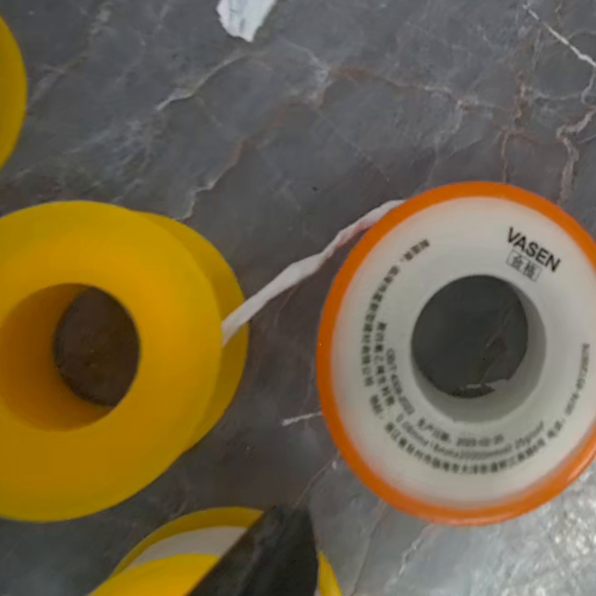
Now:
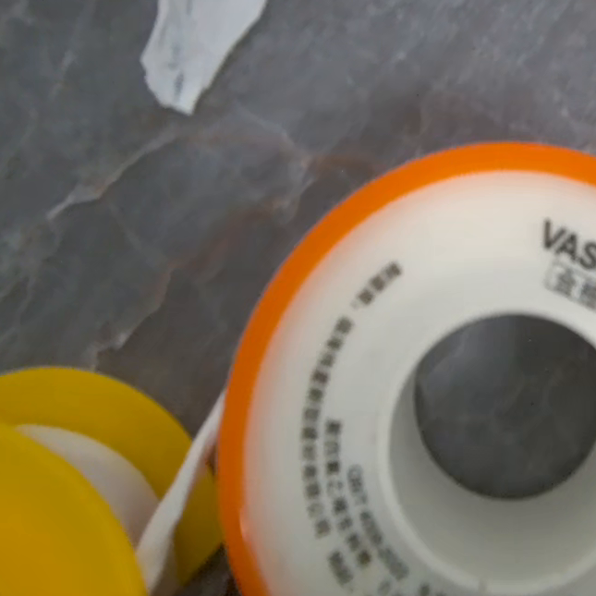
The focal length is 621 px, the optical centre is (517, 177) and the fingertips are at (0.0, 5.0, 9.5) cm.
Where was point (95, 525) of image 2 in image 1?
[197, 284]
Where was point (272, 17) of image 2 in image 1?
out of view
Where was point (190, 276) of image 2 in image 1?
[254, 143]
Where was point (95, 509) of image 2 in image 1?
[198, 275]
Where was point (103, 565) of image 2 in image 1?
[200, 311]
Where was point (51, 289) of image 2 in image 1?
[161, 155]
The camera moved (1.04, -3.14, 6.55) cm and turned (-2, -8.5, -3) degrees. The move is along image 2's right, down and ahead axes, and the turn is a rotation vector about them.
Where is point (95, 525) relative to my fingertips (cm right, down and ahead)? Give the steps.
Match in image 1: (197, 284)
Lens distortion: small
Corrected for the turn = (197, 284) rotated by (2, 8.5, 3) degrees = (303, 242)
Disparity in y = 242 - 525 = -283 px
Pixels from centre = 242 - 177 = 65 px
Depth = (focal length × move down - pixels from centre × move ahead) / disparity = (621 × (-3.14) - 65 × 6.55) / (-283) = (-1949.94 - 425.75) / (-283) = -2375.69 / (-283) = 8.4 cm
Right of the camera ≈ -5.7 cm
Down from the camera ≈ 4.4 cm
From the fingertips = (right, down, depth) - fingertips = (-5.7, 4.4, 8.4) - (0.0, 5.0, 9.5) = (-5.7, -0.6, -1.1) cm
Between the fingers? no
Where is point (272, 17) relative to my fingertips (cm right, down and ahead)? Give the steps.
Match in image 1: out of view, so can't triangulate
Depth ≈ 10.2 cm
Right of the camera = (x - centre x) × depth / focal length = (272 - 517) × 10.2 / 621 = -4.0 cm
Down from the camera = (y - centre y) × depth / focal length = (17 - 177) × 10.2 / 621 = -2.6 cm
From the fingertips = (right, down, depth) - fingertips = (-4.0, -2.6, 10.2) - (0.0, 5.0, 9.5) = (-4.0, -7.6, 0.7) cm
Between the fingers? no
